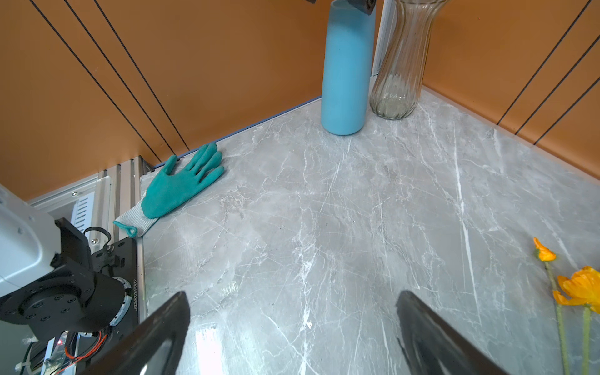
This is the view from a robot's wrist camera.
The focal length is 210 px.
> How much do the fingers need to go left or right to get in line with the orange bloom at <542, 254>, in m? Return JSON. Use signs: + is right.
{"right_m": 0.324}
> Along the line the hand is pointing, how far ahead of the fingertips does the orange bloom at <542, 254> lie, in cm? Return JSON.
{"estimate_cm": 13.7}
